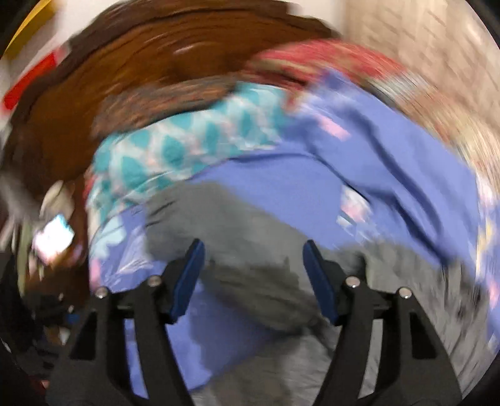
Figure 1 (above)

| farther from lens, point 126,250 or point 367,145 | Point 367,145. |
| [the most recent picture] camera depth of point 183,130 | 36.9 cm. |
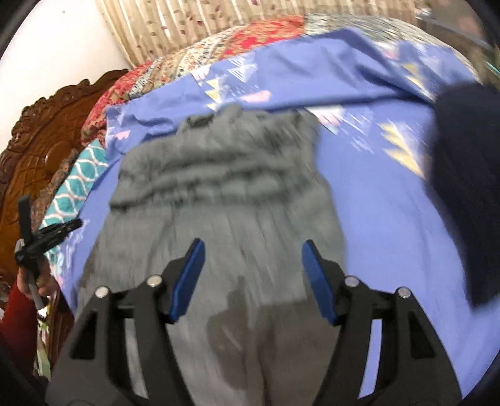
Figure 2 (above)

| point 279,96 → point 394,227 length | 38.0 cm. |
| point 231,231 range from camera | 24.3 cm. |
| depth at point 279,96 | 41.7 cm. |
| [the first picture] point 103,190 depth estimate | 32.8 cm. |
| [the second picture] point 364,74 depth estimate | 32.7 cm. |
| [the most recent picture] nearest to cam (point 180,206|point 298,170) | Point 298,170. |
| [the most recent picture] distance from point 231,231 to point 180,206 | 12.2 cm. |
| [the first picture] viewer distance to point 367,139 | 39.0 cm. |
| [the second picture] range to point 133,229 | 29.9 cm. |
